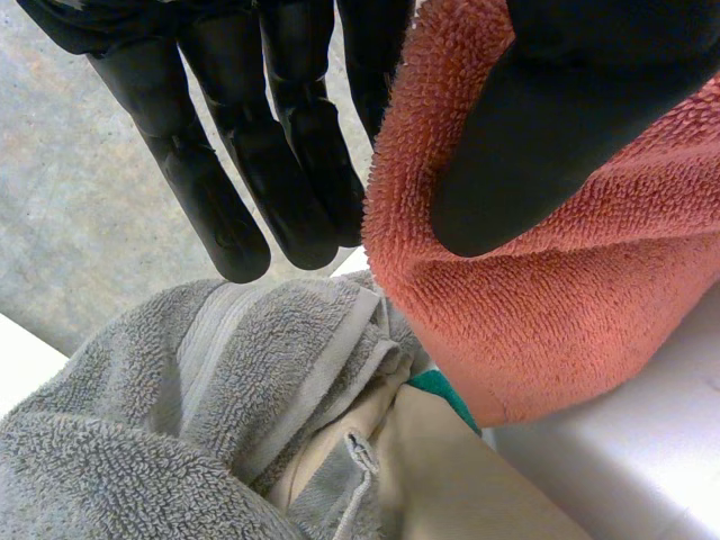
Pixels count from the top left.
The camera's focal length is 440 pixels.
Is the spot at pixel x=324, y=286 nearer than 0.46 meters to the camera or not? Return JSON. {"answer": true}
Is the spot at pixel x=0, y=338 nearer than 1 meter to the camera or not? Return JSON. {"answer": true}
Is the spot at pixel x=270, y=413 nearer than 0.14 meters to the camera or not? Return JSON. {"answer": false}
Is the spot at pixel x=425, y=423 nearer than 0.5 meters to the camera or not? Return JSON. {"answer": true}
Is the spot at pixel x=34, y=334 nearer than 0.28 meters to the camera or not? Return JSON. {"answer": false}
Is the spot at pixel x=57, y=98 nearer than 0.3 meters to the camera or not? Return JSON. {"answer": false}
